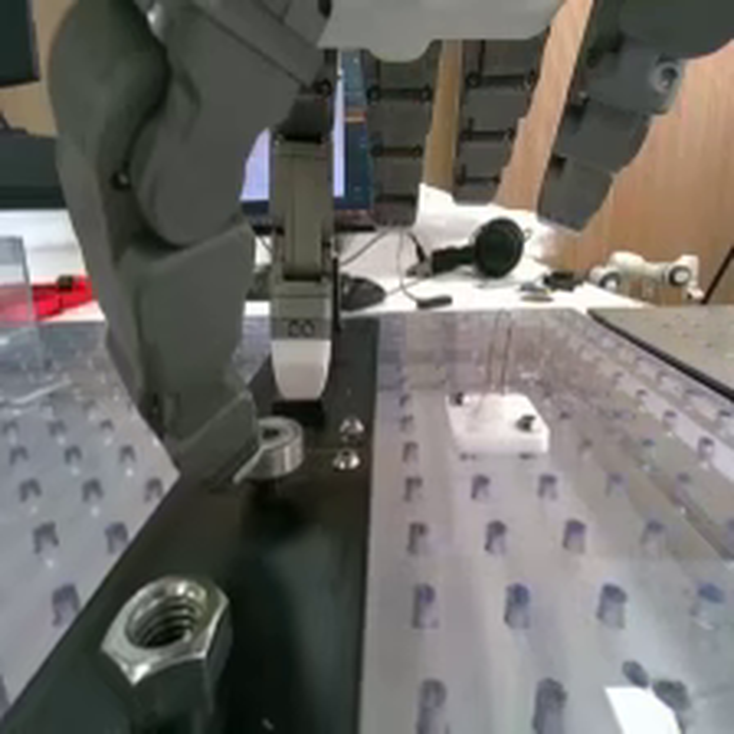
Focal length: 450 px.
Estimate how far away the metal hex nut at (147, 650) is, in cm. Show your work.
True span ≈ 2.0 cm
Edges: (103, 650), (227, 650)
Apparent span = 227 - 103 = 124 px
Distance = focal length * true span / apparent span = 450 * 2.0 / 124 = 7.3 cm
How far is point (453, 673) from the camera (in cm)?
9.9
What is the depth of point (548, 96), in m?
2.293
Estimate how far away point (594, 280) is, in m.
2.327
